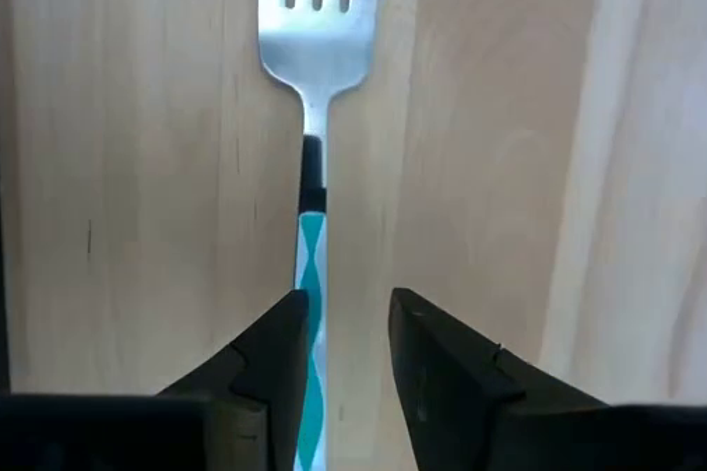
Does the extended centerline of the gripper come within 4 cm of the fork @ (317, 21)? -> nope
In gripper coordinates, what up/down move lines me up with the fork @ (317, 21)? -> up: 6.5 cm
